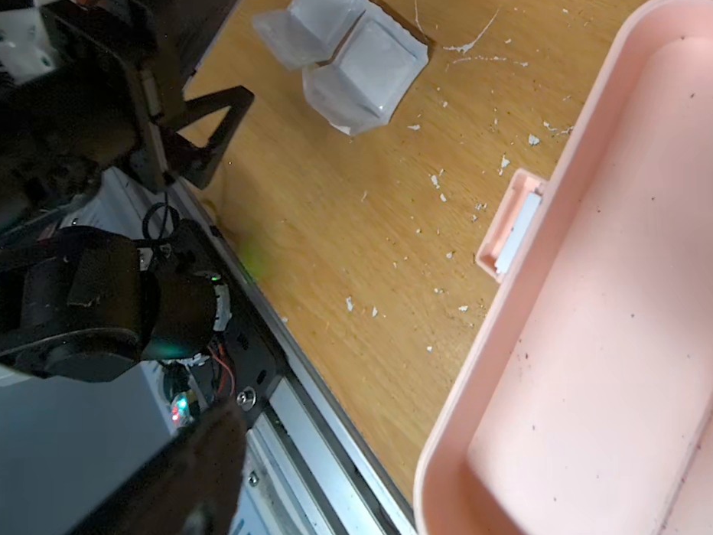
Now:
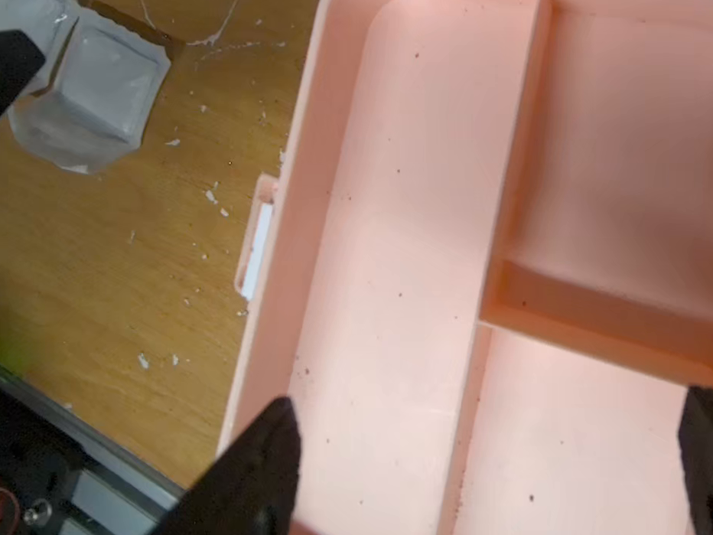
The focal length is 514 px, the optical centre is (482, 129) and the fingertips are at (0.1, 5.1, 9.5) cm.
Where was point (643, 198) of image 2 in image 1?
out of view
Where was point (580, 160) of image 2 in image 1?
out of view
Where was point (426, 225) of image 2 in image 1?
[677, 258]
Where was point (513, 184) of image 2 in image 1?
out of view
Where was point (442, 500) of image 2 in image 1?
out of view
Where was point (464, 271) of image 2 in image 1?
out of view
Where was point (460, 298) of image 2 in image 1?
[702, 341]
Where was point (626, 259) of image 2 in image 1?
out of view
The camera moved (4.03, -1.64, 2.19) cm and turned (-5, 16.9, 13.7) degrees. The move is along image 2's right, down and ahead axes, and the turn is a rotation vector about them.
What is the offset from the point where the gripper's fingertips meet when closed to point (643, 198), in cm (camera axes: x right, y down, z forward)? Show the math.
In image 1: out of view, so can't triangulate
Depth ≈ 17.2 cm
Right of the camera = (x - centre x) × depth / focal length = (643 - 482) × 17.2 / 514 = 5.4 cm
Down from the camera = (y - centre y) × depth / focal length = (198 - 129) × 17.2 / 514 = 2.3 cm
Offset = (right, down, depth) - fingertips = (5.4, 2.3, 17.2) - (0.1, 5.1, 9.5) = (5.3, -2.8, 7.7) cm
Is that point where the fingertips would close? no
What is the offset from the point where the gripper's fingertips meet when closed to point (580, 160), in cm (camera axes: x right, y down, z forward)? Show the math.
In image 1: out of view, so can't triangulate
Depth ≈ 17.9 cm
Right of the camera = (x - centre x) × depth / focal length = (580 - 482) × 17.9 / 514 = 3.4 cm
Down from the camera = (y - centre y) × depth / focal length = (160 - 129) × 17.9 / 514 = 1.1 cm
Offset = (right, down, depth) - fingertips = (3.4, 1.1, 17.9) - (0.1, 5.1, 9.5) = (3.3, -4.0, 8.4) cm
Is that point where the fingertips would close? no
